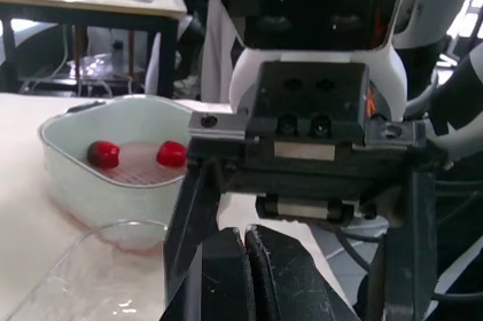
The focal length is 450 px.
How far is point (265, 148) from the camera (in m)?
0.14
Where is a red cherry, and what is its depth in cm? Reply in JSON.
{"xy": [102, 155], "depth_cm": 43.2}
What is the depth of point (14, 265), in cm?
34.9
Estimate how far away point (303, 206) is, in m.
0.16
